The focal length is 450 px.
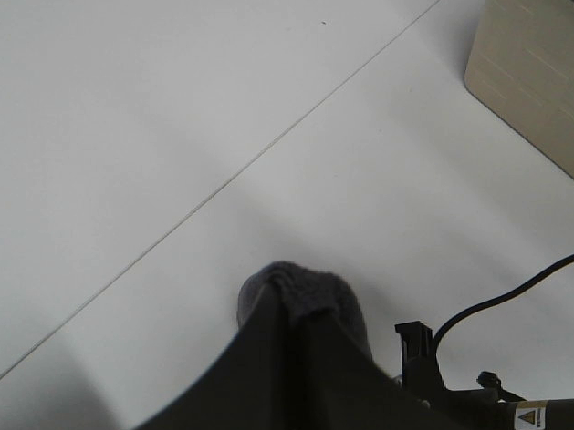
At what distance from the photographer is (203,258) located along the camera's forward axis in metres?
0.523

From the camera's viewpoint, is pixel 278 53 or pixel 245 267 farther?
pixel 278 53

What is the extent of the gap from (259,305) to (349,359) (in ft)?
0.091

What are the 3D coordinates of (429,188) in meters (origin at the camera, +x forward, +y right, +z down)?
(0.529, 0.167, -0.032)

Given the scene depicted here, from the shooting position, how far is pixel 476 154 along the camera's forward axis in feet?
1.771

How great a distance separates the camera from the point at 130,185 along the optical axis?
22.51 inches

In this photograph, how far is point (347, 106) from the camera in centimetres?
58.7

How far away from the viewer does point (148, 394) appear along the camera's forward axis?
471 mm

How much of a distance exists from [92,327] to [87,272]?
0.065 m

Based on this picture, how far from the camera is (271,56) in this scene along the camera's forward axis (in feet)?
2.081

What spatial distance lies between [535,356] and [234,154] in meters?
0.397

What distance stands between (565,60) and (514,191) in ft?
0.515

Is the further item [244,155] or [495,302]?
[244,155]

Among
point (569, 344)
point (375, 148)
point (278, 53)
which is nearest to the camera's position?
point (569, 344)

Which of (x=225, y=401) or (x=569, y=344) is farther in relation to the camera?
(x=569, y=344)

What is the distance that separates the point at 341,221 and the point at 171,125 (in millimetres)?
267

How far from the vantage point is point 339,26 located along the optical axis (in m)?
0.642

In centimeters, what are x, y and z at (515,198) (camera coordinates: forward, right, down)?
(51.3, 25.8, -1.9)

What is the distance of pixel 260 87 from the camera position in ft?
2.015

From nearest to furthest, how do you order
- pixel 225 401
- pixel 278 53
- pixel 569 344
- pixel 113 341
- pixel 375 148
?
1. pixel 225 401
2. pixel 569 344
3. pixel 113 341
4. pixel 375 148
5. pixel 278 53

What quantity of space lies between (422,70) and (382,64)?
0.176 feet

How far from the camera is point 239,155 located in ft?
1.882

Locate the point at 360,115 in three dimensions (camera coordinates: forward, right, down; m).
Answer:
(0.580, 0.096, -0.130)
